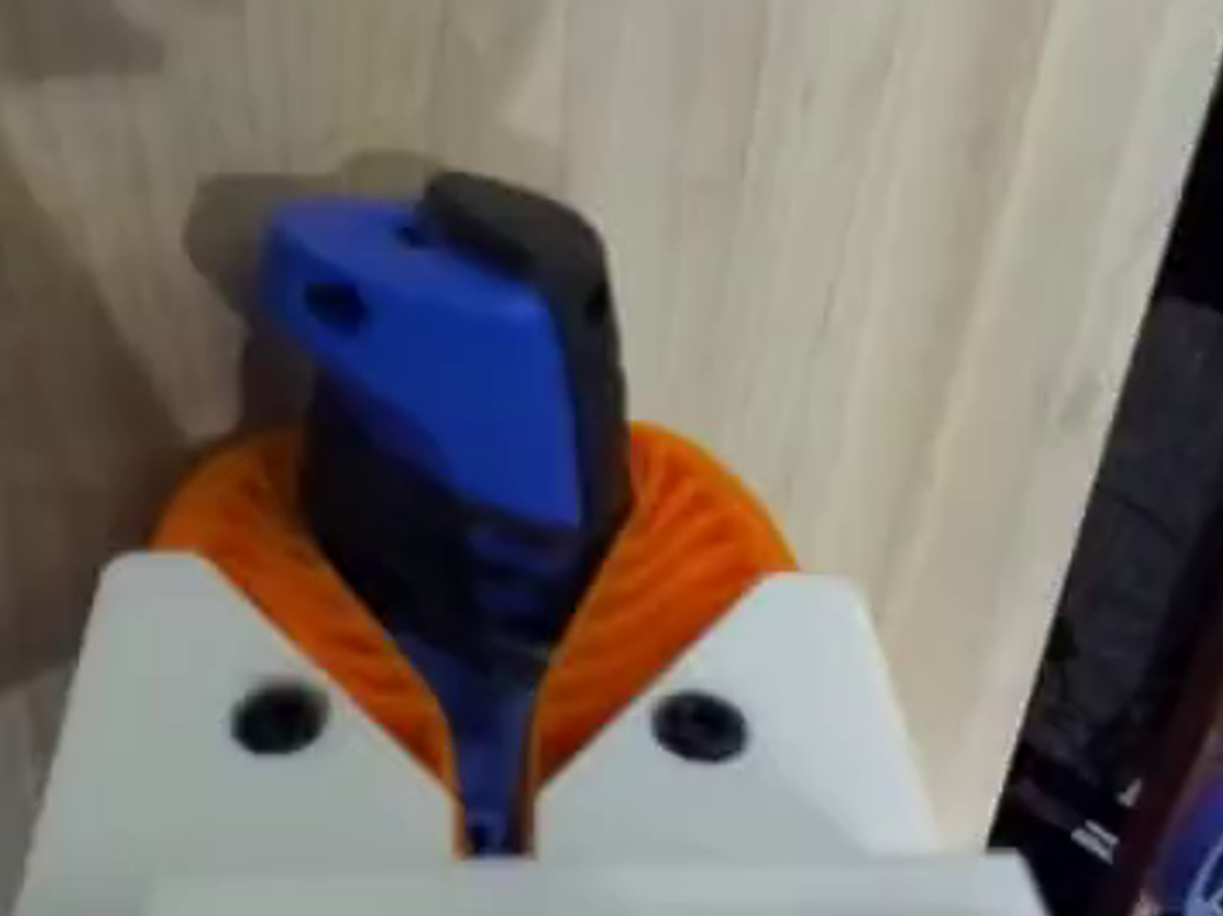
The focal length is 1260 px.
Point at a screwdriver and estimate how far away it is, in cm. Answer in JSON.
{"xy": [446, 459], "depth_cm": 16.3}
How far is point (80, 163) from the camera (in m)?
0.158
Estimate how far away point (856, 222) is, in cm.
25.9
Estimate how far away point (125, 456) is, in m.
0.177
